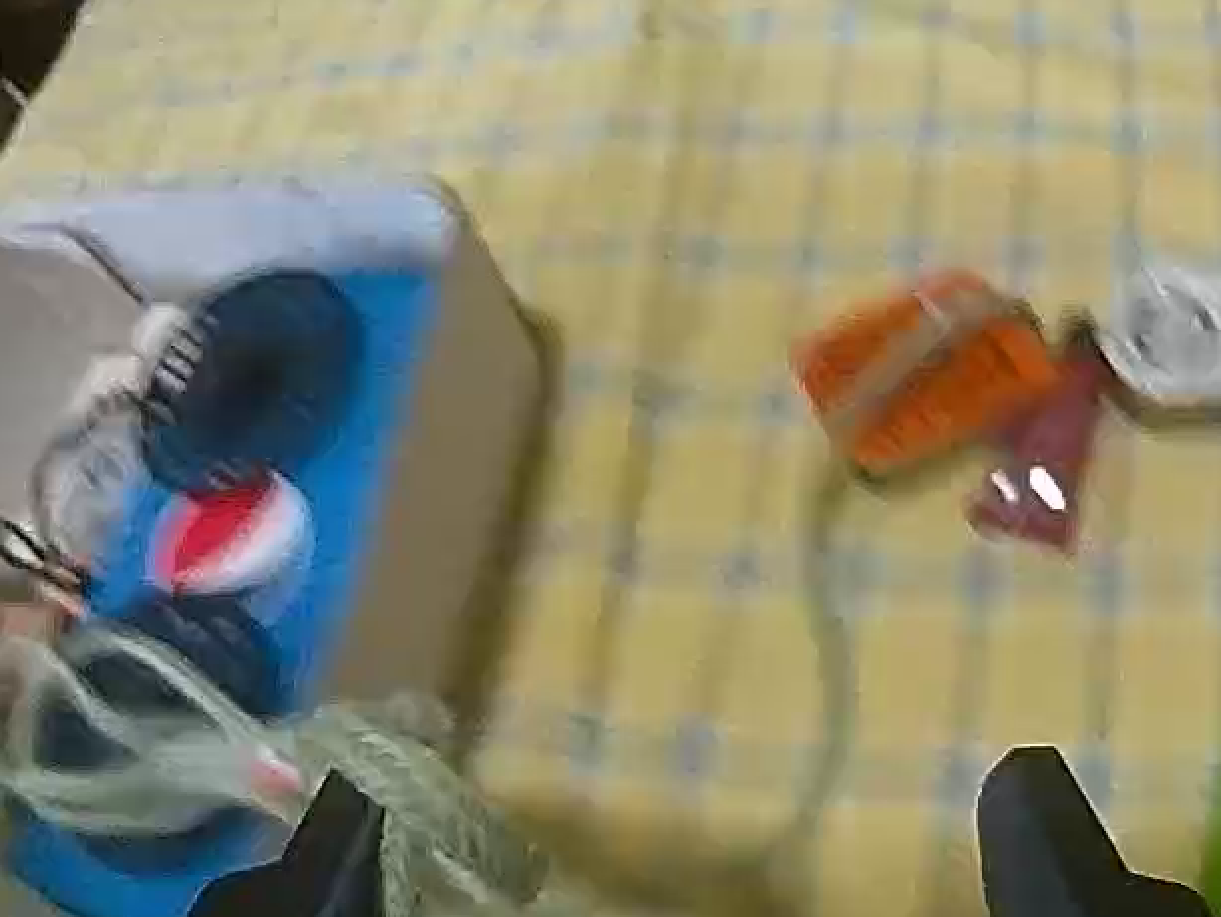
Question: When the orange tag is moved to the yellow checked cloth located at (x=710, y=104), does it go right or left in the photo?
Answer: left

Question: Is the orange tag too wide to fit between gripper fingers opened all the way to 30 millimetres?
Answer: Yes

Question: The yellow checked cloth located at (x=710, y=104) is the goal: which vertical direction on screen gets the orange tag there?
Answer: up

